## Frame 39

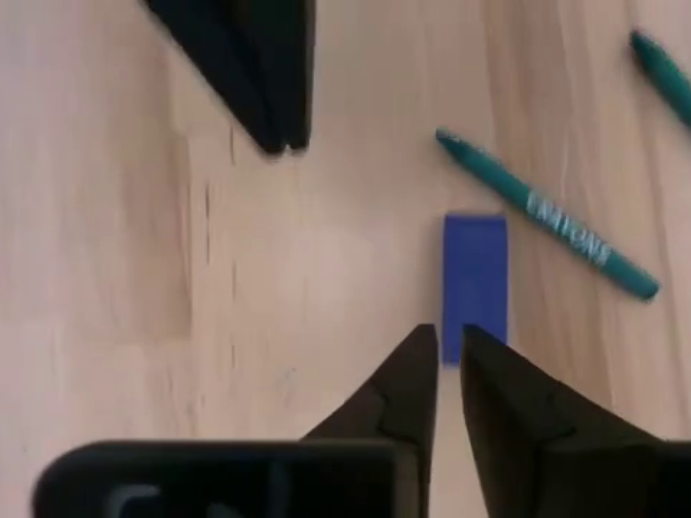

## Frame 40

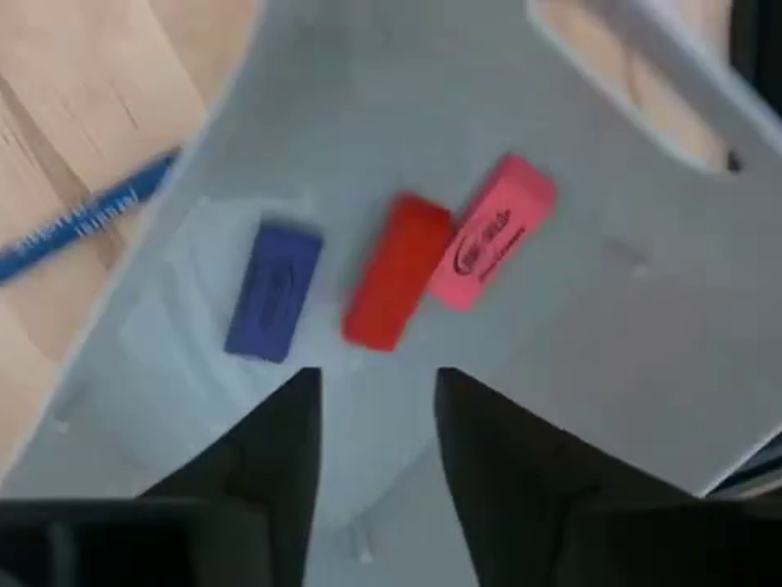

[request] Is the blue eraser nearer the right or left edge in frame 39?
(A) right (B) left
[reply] (A)
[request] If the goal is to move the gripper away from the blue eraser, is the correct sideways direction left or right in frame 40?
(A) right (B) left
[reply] (A)
